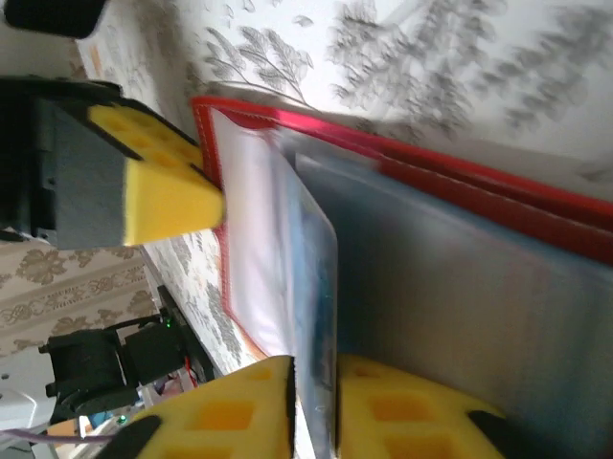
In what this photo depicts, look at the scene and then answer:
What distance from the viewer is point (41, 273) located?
0.641 meters

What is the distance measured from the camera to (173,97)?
194mm

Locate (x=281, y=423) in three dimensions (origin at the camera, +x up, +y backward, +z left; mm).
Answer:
(-33, -63, 5)

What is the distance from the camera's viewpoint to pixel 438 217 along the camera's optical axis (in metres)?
0.067

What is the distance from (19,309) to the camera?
2.097 ft

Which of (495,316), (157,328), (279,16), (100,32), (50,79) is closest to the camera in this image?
(495,316)

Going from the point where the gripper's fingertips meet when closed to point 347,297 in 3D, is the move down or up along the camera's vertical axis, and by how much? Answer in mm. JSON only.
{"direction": "up", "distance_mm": 18}

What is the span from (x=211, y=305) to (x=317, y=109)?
22.1cm

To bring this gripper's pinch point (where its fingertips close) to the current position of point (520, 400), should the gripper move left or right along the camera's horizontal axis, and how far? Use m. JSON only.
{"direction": "right", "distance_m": 0.035}

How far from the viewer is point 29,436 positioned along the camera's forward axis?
0.360 m

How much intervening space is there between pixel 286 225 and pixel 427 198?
0.050 meters

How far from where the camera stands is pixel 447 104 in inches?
2.41

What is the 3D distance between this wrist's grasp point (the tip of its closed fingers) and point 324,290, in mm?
21

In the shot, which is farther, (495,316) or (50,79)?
(50,79)

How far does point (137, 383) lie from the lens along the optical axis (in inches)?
16.35

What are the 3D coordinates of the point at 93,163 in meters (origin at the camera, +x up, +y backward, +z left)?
(0.024, -0.136, 0.079)

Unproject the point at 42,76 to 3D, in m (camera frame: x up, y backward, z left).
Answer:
(0.067, -0.161, 0.116)

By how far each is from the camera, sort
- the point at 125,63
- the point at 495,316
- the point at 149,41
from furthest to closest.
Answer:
the point at 125,63 > the point at 149,41 > the point at 495,316

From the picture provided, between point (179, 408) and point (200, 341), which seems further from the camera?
point (200, 341)

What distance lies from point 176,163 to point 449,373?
12.5cm

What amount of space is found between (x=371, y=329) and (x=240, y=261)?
2.91 inches

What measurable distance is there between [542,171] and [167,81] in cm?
19.4

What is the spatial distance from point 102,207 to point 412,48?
125 mm

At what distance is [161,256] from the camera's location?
44.6 cm

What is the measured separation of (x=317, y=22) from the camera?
82 millimetres

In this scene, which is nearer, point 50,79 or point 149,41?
point 50,79

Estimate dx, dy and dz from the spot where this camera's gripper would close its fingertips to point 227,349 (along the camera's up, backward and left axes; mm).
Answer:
(-56, -191, 63)
